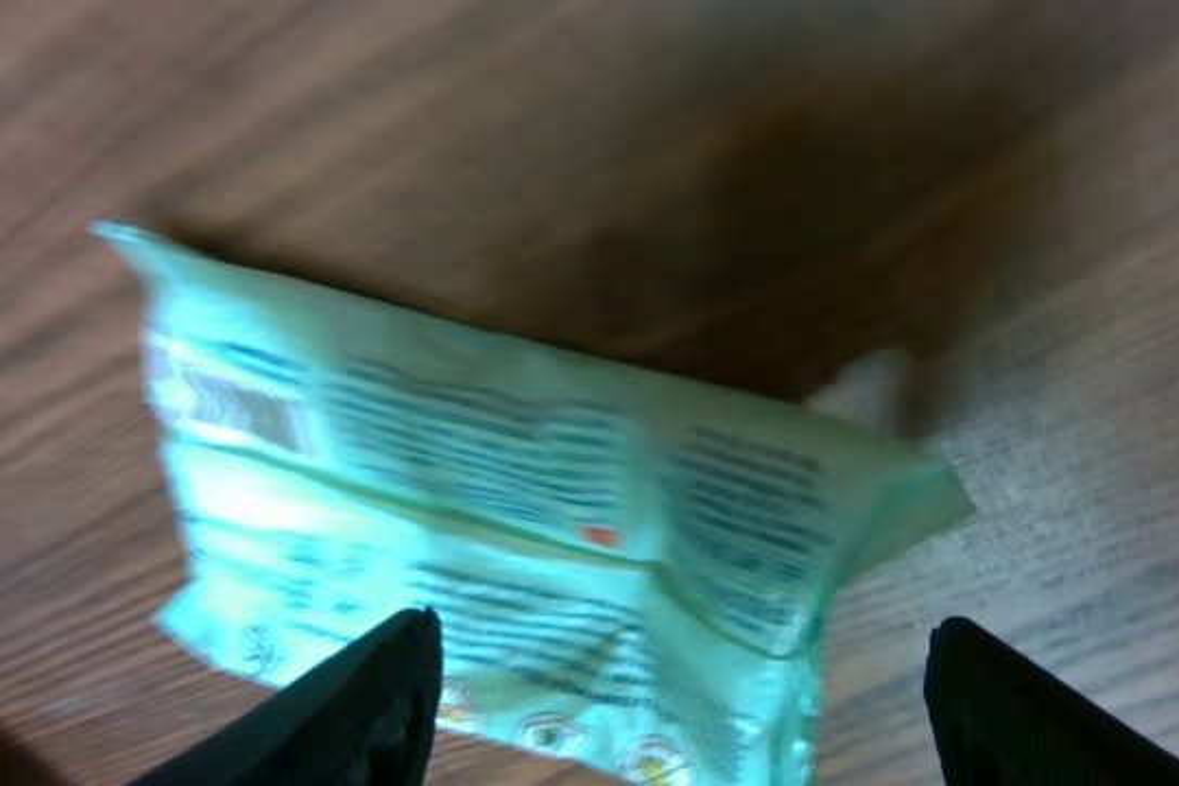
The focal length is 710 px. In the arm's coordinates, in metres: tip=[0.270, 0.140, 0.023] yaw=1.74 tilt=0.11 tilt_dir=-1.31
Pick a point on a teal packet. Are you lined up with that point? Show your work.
Teal packet: at (625, 516)
Spot straight below the gripper: (711, 513)
Gap right in the picture ~ -0.011 m
Gap up in the picture ~ 0.012 m
Picture right, in the arm's axes = (cos(yaw), sin(yaw)) = (cos(1.74), sin(1.74)) = (-0.168, 0.986)
Picture up, in the arm's axes = (-sin(yaw), cos(yaw)) = (-0.986, -0.168)
Move = gap right * picture right + gap up * picture up = -0.011 * (-0.168, 0.986) + 0.012 * (-0.986, -0.168) = (-0.010, -0.013) m
Target = tip + move = (0.270, 0.140) + (-0.010, -0.013) = (0.260, 0.127) m
Length of the move = sqrt((-0.010)**2 + (-0.013)**2) = 0.016 m
Lined up (within 0.02 m)? 0.016 < 0.02, so yes
